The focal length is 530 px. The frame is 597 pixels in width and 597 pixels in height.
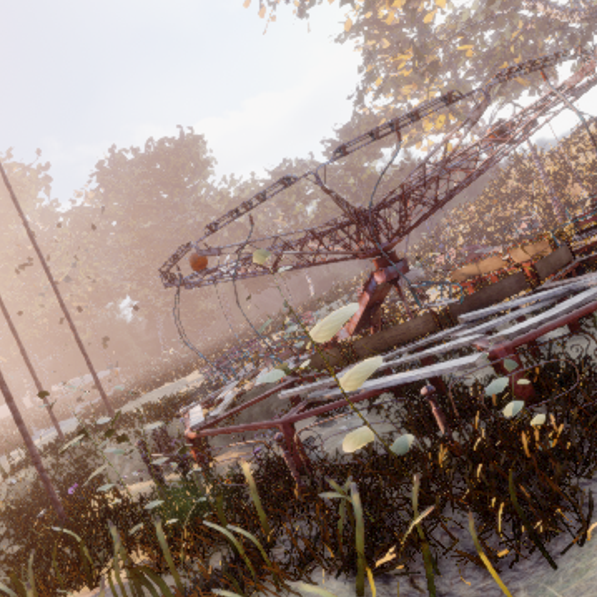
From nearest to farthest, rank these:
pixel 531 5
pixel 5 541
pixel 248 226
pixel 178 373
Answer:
1. pixel 5 541
2. pixel 178 373
3. pixel 531 5
4. pixel 248 226

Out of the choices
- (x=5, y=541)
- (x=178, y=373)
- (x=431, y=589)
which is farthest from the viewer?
(x=178, y=373)

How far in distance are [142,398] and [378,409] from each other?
20.0 metres

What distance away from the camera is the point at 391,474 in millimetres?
6288

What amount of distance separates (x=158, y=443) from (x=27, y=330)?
53.8m

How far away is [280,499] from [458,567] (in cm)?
283

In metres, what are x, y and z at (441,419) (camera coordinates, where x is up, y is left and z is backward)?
(-1.41, -1.56, -6.33)

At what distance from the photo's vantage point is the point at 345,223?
12.9 meters

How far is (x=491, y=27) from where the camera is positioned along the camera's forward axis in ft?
202

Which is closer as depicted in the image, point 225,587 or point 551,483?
point 551,483

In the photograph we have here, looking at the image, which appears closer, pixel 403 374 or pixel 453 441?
pixel 453 441

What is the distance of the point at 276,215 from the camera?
78.5m

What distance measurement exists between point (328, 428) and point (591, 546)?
5.68 m

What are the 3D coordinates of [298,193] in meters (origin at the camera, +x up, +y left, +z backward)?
(14.74, 0.76, -78.44)

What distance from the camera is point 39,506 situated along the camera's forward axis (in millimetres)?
12988

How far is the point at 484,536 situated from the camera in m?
5.14

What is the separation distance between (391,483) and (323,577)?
4.74ft

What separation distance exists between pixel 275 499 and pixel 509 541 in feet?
10.9

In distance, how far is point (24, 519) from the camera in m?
12.2

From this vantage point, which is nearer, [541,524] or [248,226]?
[541,524]

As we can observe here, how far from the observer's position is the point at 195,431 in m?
9.73

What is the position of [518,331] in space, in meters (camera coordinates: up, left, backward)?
(-0.47, -2.73, -7.39)

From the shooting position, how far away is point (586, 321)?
1107cm
